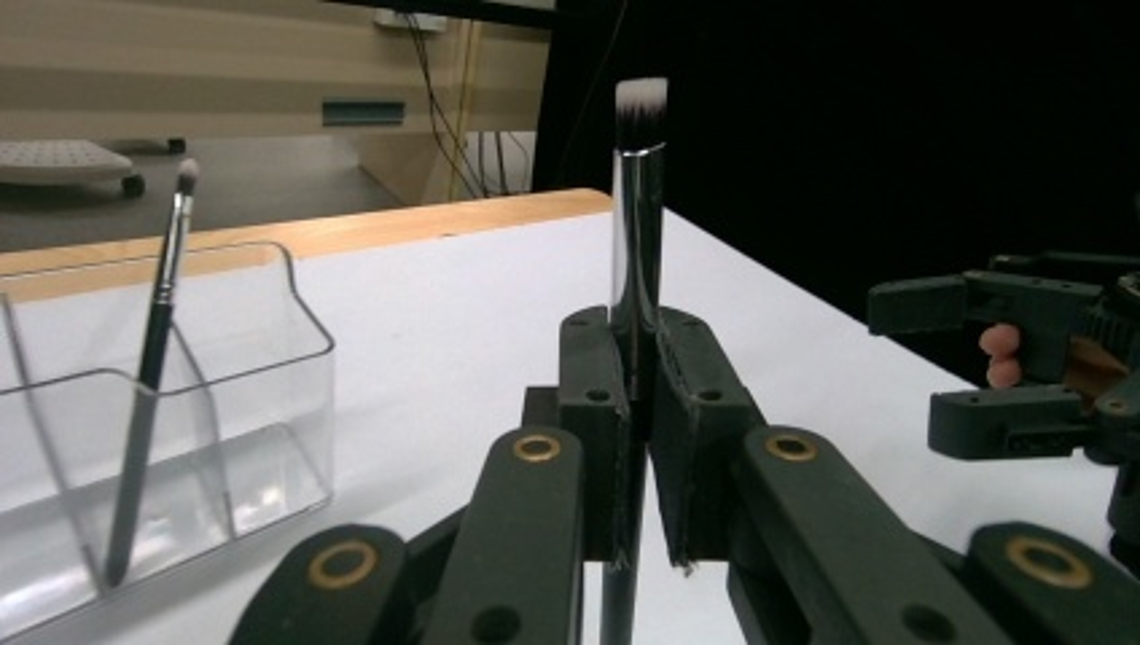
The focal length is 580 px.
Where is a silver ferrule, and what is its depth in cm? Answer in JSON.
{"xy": [638, 165], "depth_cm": 8.7}
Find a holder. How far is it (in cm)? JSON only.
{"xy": [240, 466], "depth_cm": 21.3}
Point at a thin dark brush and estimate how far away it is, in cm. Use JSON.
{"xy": [643, 92], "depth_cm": 8.3}
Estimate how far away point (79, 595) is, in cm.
19.7
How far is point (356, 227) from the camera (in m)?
0.510
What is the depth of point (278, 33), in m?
1.242
